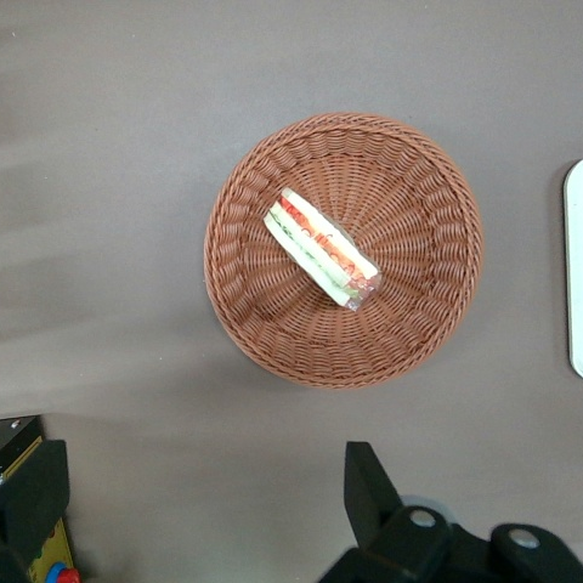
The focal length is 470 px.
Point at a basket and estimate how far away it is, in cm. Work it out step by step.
Location: (369, 170)
Endpoints: (288, 378), (398, 122)
Span in pixels = √((398 - 288)² + (378 - 122)²) = 279 px
Real span ≈ 29.1 cm
Depth = focal length × real span / span in pixels = 470 × 29.1 / 279 = 49.0 cm
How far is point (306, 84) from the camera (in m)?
0.522
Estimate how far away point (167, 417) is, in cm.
60.1
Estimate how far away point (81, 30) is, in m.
0.521
